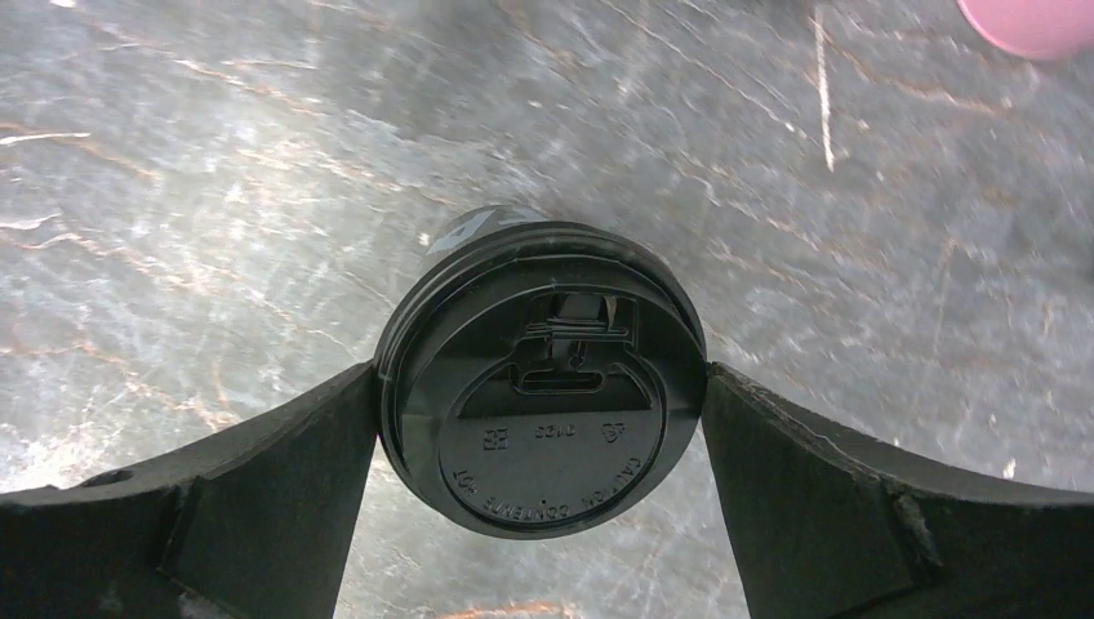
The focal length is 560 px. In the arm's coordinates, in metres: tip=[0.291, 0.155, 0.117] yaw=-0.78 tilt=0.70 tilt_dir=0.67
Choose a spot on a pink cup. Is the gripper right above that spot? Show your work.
Pink cup: pixel (1039, 29)
Going straight down, the gripper lands at: (538, 373)
Gap right in the image ~ 0.222 m
Gap up in the image ~ 0.117 m
Image right, in the arm's axes = (cos(yaw), sin(yaw)) = (cos(-0.78), sin(-0.78)) = (0.711, -0.703)
Image up, in the arm's axes = (-sin(yaw), cos(yaw)) = (0.703, 0.711)
Move = gap right * image right + gap up * image up = 0.222 * (0.711, -0.703) + 0.117 * (0.703, 0.711) = (0.240, -0.073) m
Goal = tip + move = (0.291, 0.155) + (0.240, -0.073) = (0.531, 0.082) m
Distance to move = sqrt(0.240**2 + (-0.073)**2) = 0.251 m
Lined up (within 0.02 m)? 0.251 >= 0.02, so no
